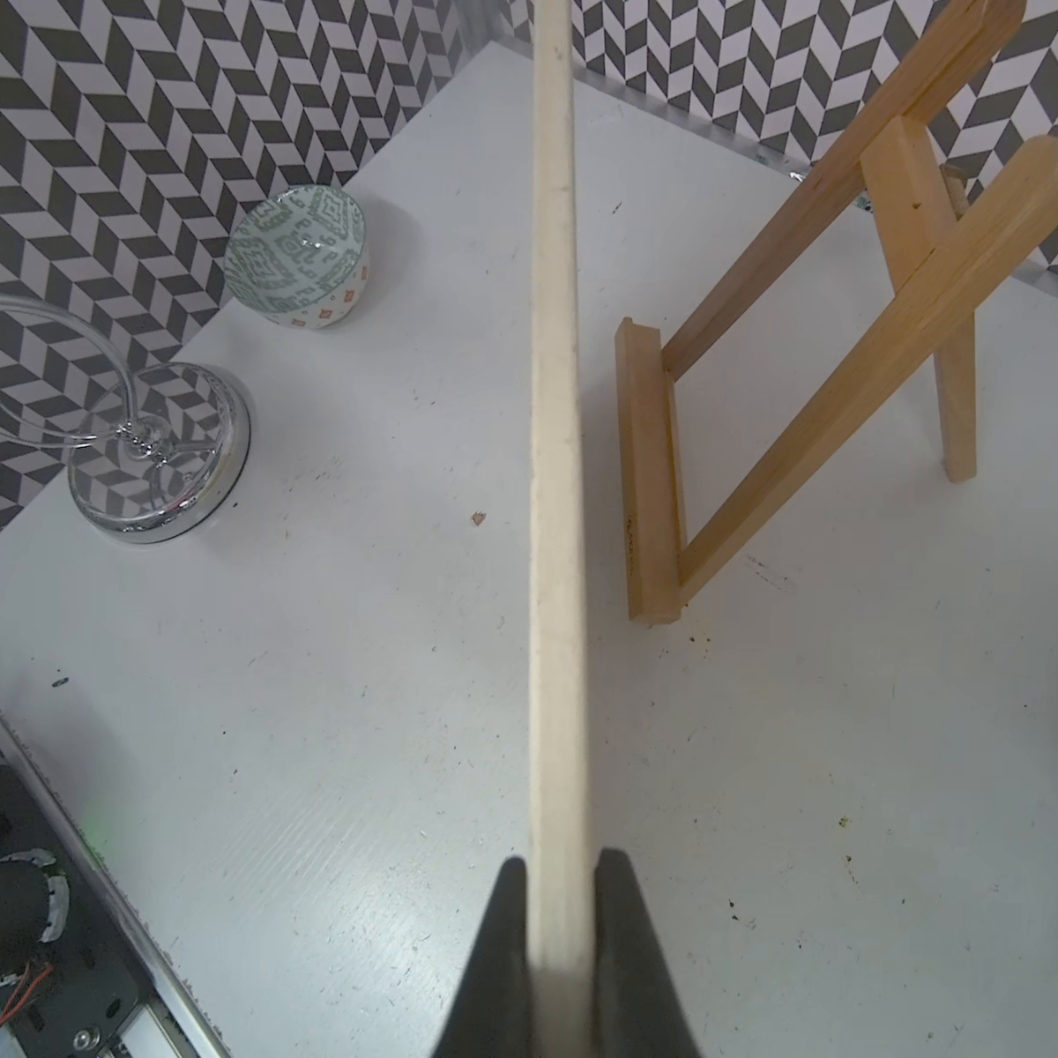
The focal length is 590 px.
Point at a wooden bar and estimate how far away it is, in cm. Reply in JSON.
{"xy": [641, 380], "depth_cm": 39.2}
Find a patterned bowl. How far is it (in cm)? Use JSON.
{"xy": [301, 240], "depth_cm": 49.9}
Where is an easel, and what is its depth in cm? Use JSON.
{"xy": [953, 258], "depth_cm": 18.4}
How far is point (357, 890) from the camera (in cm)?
35.4
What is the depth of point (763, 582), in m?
0.39
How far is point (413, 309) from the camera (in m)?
0.51
